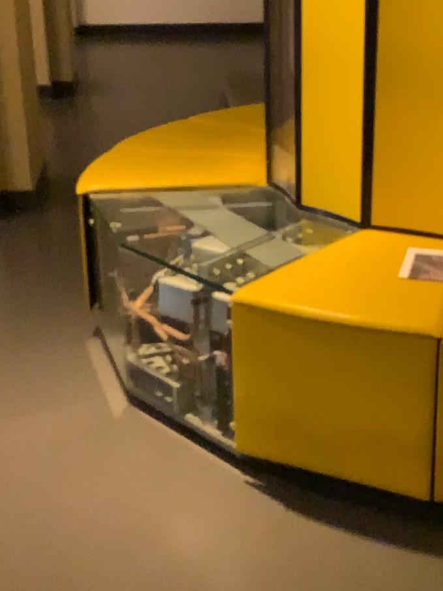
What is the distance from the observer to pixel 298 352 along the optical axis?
2401 mm

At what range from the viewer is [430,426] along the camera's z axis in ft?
7.52

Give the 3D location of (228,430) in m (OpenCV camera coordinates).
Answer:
(0.02, 0.34, 2.64)

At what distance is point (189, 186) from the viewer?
3.39m

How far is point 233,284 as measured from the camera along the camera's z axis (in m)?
2.66

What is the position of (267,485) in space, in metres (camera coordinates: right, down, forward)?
(0.12, 0.47, 2.58)

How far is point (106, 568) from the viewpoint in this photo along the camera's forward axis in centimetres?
230

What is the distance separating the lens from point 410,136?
2703 mm

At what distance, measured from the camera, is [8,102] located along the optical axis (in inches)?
181

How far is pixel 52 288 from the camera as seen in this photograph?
3844 millimetres

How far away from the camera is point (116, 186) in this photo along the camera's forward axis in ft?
11.1
